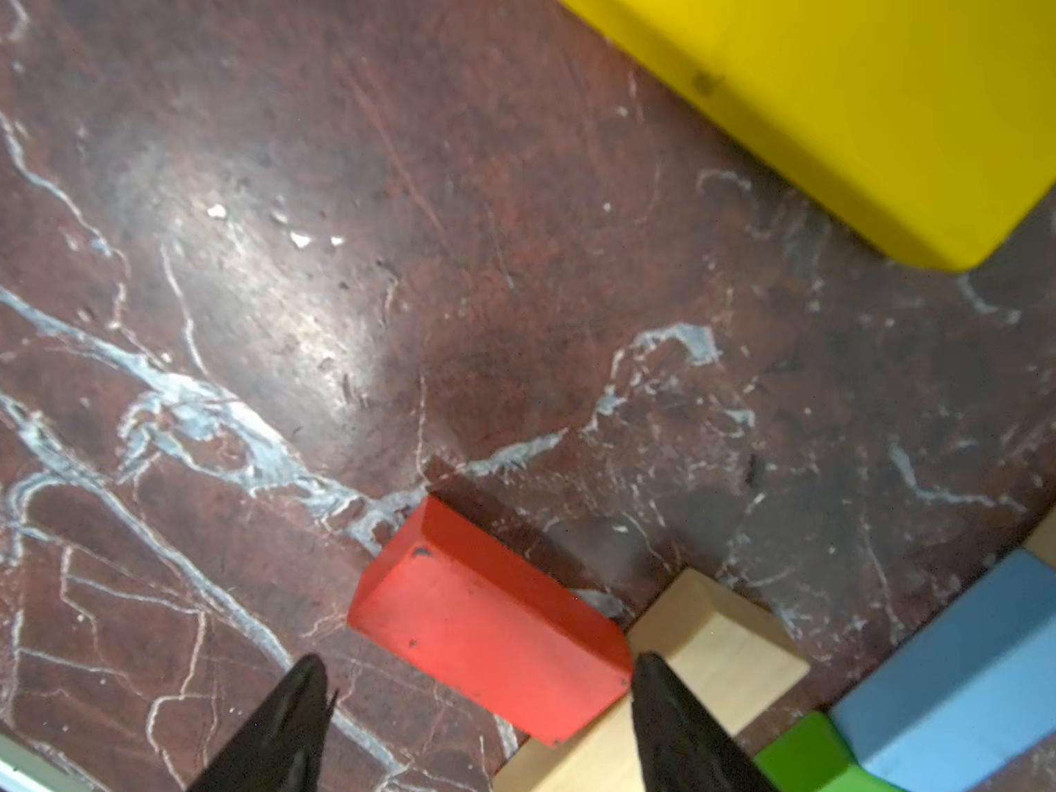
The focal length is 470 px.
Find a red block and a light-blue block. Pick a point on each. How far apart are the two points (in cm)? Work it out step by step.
Red block: pixel (453, 603), depth ≈ 9.8 cm
Light-blue block: pixel (1027, 650), depth ≈ 10.0 cm
Difference across the image ≈ 12.3 cm
Depth difference = 10.0 - 9.8 = 0.2 cm
Straight-line distance = sqrt(difference across the image^2 + depth difference^2) = sqrt(12.3^2 + 0.2^2) = 12.3 cm
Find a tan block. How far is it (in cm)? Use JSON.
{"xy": [564, 789], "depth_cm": 12.2}
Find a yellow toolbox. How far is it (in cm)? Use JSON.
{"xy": [921, 111], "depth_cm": 6.4}
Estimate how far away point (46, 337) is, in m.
0.095
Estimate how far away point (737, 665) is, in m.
0.104
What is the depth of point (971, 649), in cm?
10.6
